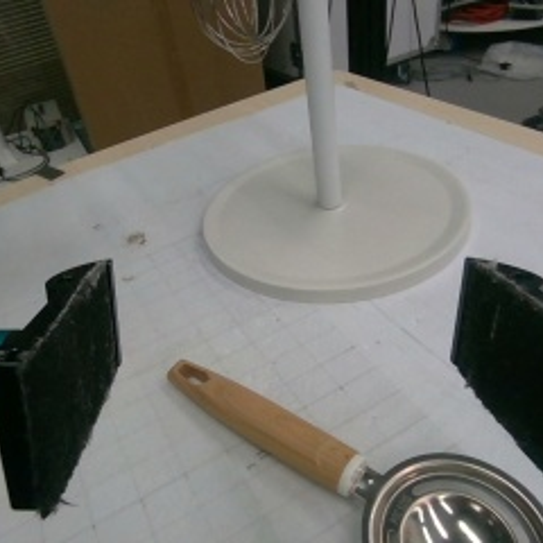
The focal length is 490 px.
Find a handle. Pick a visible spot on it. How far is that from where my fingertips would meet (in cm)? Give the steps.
Where the fingertips would meet: pixel (274, 308), depth ~ 11.2 cm
Handle: pixel (311, 451), depth ~ 22.0 cm
Ahead = object depth - fingertip depth = 22.0 - 11.2 = 10.8 cm
Right of the fingertips ~ 2.5 cm
Down from the fingertips ~ 7.2 cm
Distance = sqrt(ahead**2 + right**2 + down**2) = sqrt(10.8**2 + 2.5**2 + 7.2**2) = 13.2 cm
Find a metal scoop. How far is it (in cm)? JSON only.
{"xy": [444, 498], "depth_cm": 20.2}
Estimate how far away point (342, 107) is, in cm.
57.8
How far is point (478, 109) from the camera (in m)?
1.98
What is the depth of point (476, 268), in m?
0.09
